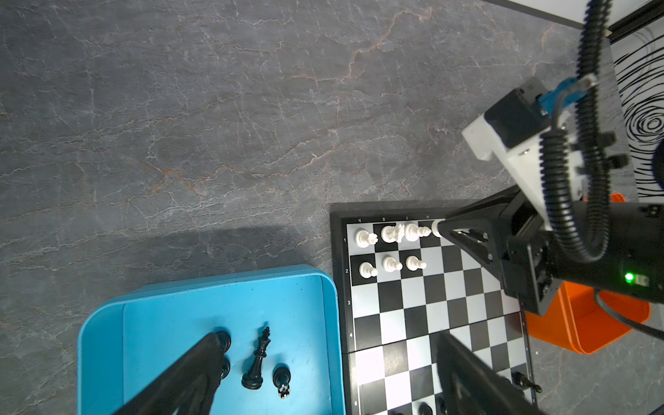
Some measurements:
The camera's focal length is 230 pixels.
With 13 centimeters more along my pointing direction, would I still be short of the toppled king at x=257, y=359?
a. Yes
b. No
b.
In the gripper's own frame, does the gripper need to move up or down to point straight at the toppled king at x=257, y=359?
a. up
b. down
b.
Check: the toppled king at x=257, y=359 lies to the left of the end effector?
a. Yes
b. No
a.
